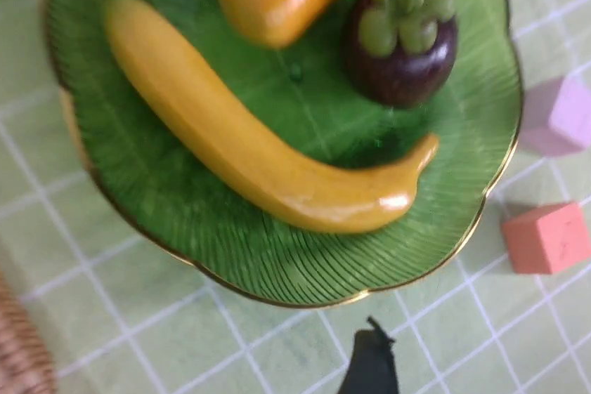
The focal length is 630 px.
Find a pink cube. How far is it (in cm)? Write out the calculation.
Location: (544, 234)
Edges: (509, 252), (586, 227)
Span in the image = √((586 - 509)² + (252 - 227)²) = 81 px
Physical span ≈ 4.9 cm
Distance from the camera = focal length × physical span / span in the image = 630 × 4.9 / 81 = 38.1 cm
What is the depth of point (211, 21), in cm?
33.7
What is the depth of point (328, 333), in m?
0.379
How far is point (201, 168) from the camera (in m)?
0.334
